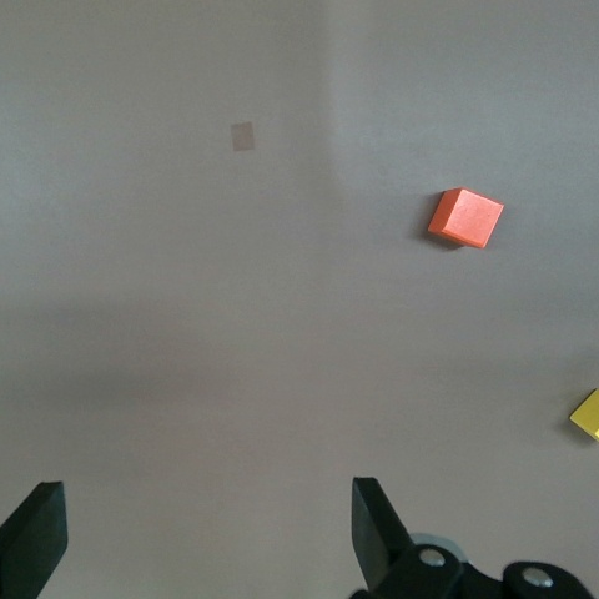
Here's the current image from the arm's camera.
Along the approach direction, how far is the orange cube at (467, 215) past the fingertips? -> 34.7 cm
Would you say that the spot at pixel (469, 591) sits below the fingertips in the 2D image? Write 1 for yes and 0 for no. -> 1
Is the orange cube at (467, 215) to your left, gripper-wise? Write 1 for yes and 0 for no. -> 0
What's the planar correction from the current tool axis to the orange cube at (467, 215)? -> right: 24.3 cm, then up: 12.5 cm
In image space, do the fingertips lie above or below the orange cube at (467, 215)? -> below
